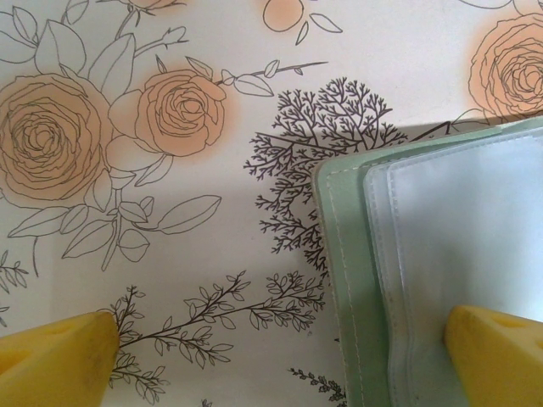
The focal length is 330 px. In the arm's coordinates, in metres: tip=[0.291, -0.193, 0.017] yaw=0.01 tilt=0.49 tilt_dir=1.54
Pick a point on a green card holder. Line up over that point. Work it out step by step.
Green card holder: pixel (338, 178)
Where the gripper would land: (280, 320)
Error right in the image ≈ 0.016 m
Error up in the image ≈ 0.041 m
Image right, in the arm's axes = (cos(yaw), sin(yaw)) = (cos(0.01), sin(0.01)) = (1.000, 0.010)
Image up, in the arm's axes = (-sin(yaw), cos(yaw)) = (-0.010, 1.000)
Move = error right * image right + error up * image up = 0.016 * (1.000, 0.010) + 0.041 * (-0.010, 1.000) = (0.016, 0.041) m
Goal = tip + move = (0.291, -0.193) + (0.016, 0.041) = (0.307, -0.152) m
Distance to move = sqrt(0.016^2 + 0.041^2) = 0.044 m
Already lined up (within 0.02 m)? 0.044 >= 0.02, so no
